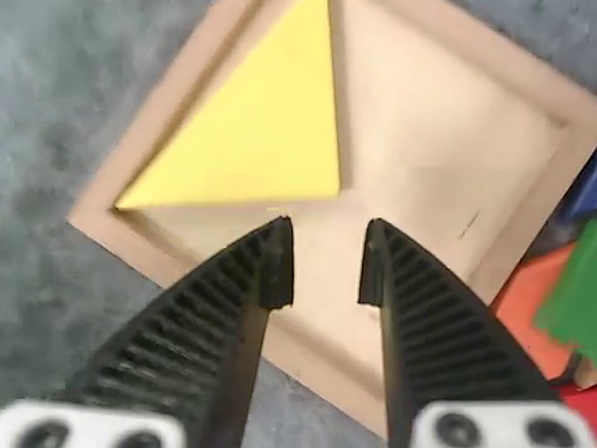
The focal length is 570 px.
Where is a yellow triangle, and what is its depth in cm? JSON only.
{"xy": [260, 141], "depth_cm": 18.9}
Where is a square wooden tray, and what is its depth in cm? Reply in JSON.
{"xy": [465, 137], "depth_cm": 18.3}
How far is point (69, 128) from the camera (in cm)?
20.4
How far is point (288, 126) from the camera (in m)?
0.188
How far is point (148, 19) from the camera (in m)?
0.206
